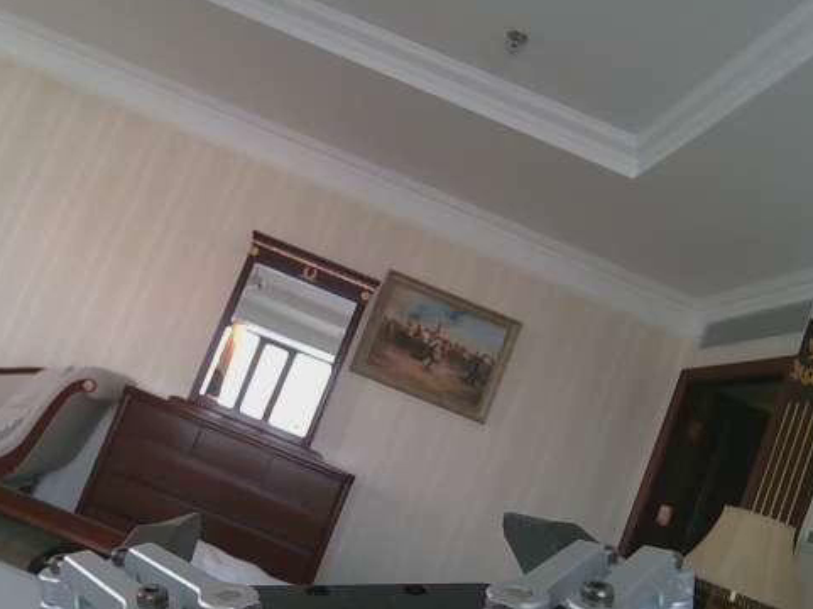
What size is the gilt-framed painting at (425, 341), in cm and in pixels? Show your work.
True span ≈ 80.6 cm
Edges: (369, 319), (502, 372)
Span in the image = √((502 − 369)² + (372 − 319)²) = 143 px
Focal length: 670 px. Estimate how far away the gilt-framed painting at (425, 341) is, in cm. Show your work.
Depth = focal length × true span ÷ span in the image = 670 × 80.6 ÷ 143 = 377.6 cm
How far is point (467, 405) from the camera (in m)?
3.716
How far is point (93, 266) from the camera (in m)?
3.657
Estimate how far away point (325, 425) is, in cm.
367.0
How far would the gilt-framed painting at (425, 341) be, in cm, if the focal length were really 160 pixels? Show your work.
Depth = focal length × true span ÷ span in the image = 160 × 80.6 ÷ 143 = 90.2 cm
